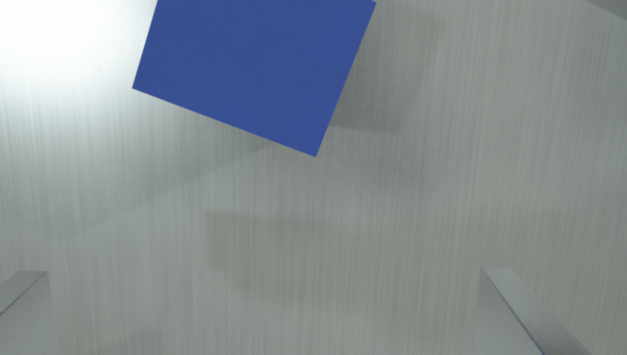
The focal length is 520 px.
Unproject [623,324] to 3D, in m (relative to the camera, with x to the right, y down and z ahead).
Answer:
(0.109, 0.052, 0.184)

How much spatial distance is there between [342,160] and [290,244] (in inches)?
1.32

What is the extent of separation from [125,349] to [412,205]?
113mm

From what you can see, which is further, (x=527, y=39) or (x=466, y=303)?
(x=466, y=303)

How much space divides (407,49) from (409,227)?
0.189 ft

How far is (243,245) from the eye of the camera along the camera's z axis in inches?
6.93

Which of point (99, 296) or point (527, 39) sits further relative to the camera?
point (99, 296)

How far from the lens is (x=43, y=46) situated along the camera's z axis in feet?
0.522

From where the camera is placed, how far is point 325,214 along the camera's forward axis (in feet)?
0.568

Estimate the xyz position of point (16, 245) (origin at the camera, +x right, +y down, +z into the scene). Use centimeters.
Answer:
(-10.0, 2.3, 17.6)

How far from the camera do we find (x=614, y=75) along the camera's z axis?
0.530 ft

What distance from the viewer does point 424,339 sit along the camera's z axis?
185mm

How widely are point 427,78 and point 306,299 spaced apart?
8.4cm

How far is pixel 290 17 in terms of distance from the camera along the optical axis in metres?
0.111

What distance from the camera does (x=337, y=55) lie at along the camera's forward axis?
113 millimetres

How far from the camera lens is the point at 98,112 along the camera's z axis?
0.539 ft

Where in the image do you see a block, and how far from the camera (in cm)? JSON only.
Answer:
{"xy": [255, 62], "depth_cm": 11.4}
